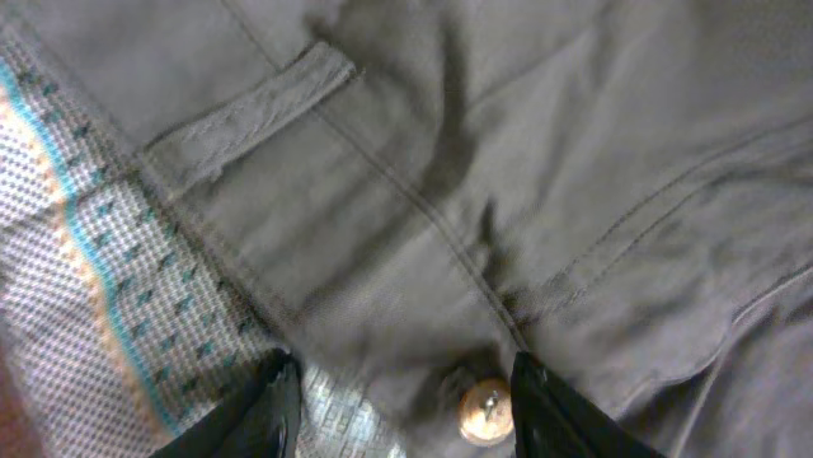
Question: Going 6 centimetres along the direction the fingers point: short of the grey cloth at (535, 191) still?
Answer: No.

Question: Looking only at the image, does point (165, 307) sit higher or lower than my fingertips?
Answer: Higher.

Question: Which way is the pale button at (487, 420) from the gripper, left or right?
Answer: right

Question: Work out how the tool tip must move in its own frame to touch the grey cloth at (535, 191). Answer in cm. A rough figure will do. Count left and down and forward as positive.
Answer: [-4, -3, 4]

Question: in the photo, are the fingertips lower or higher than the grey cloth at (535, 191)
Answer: Lower.

